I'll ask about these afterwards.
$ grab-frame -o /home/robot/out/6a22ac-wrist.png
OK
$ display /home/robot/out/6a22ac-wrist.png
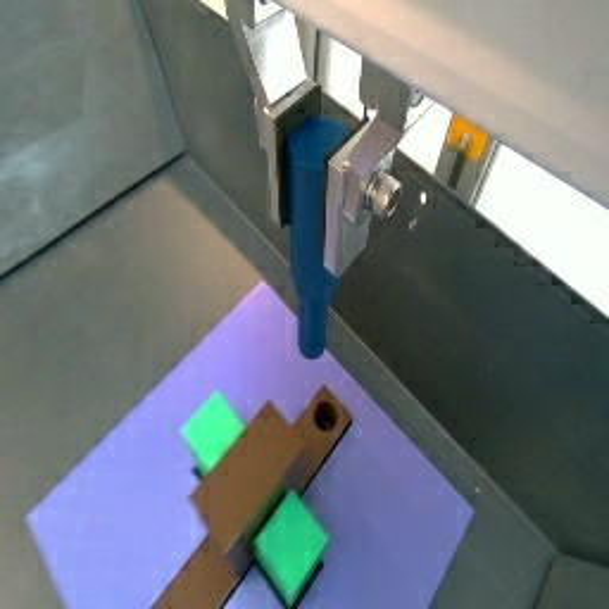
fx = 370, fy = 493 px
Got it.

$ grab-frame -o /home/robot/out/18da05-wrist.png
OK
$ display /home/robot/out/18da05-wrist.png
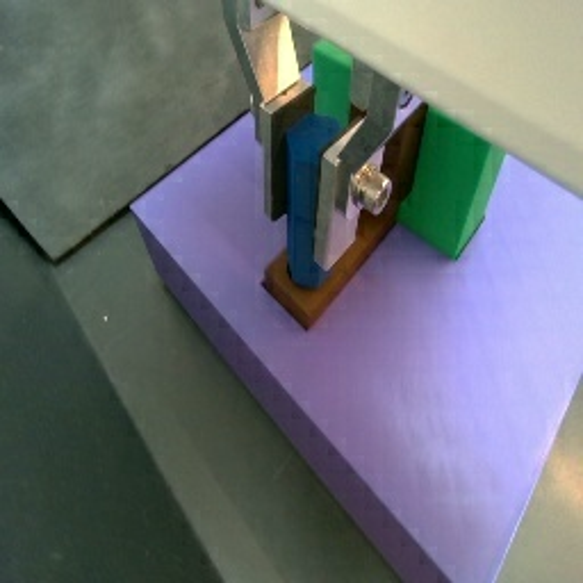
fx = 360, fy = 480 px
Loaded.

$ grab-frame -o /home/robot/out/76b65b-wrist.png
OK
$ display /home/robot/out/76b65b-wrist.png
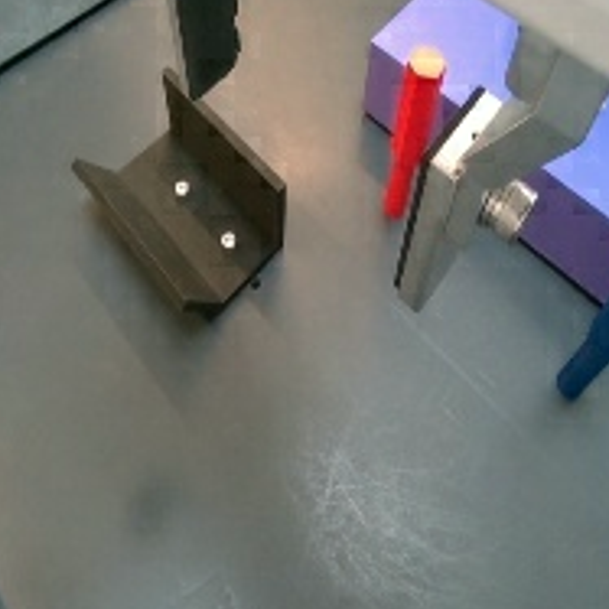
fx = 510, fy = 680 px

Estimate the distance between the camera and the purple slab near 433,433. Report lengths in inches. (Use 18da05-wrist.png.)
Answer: The distance from the camera to the purple slab near 433,433 is 5.7 in.
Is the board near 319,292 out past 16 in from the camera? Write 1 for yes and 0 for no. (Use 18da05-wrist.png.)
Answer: 0
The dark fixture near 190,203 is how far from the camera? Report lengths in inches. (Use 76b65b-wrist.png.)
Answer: The range from the camera to the dark fixture near 190,203 is 14.3 in.
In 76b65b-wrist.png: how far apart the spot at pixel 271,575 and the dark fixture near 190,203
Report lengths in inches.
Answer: A straight line from the spot at pixel 271,575 to the dark fixture near 190,203 would be 7.7 in long.
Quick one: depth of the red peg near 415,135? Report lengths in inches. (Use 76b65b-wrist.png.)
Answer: From where the picture was taken, the red peg near 415,135 is about 12.4 in away.
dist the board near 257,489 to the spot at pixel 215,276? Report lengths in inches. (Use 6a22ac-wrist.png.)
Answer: The vector from the board near 257,489 to the spot at pixel 215,276 has a length of 10.3 in.
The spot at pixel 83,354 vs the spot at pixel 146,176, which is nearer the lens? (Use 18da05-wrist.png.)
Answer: Out of the spot at pixel 83,354 and the spot at pixel 146,176, closest to the camera is the spot at pixel 83,354.
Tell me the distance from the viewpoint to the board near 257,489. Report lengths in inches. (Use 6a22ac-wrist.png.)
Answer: The distance between the lens and the board near 257,489 is 7.9 in.
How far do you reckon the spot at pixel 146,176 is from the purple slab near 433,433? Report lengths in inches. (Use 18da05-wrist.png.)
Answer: Taking depth into account, the spot at pixel 146,176 and the purple slab near 433,433 are 10.8 in apart.
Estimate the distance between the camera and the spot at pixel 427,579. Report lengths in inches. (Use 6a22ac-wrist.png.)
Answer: The spot at pixel 427,579 is at a depth of 10.0 in.
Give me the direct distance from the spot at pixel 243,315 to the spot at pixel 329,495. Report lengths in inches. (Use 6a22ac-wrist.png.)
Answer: The estimated distance from the spot at pixel 329,495 to the spot at pixel 243,315 is 5.6 in.
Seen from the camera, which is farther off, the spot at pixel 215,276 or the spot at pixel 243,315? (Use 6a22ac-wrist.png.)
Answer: Out of the spot at pixel 215,276 and the spot at pixel 243,315, the one further from the camera is the spot at pixel 215,276.
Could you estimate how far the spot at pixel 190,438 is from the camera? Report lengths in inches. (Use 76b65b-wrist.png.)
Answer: Relative to the camera, the spot at pixel 190,438 sits at a depth of 11.8 in.
